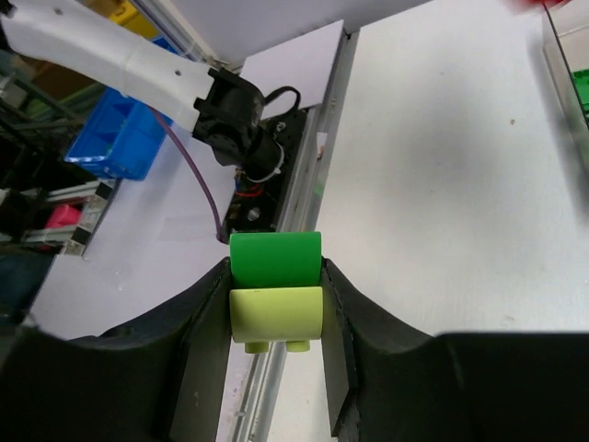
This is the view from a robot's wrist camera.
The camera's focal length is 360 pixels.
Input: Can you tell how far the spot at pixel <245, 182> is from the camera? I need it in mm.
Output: 517
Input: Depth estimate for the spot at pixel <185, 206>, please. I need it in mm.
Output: 608
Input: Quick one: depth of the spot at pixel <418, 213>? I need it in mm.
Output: 371
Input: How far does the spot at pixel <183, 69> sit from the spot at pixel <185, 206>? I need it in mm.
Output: 267
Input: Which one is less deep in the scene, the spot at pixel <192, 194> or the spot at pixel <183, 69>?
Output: spot at pixel <183, 69>
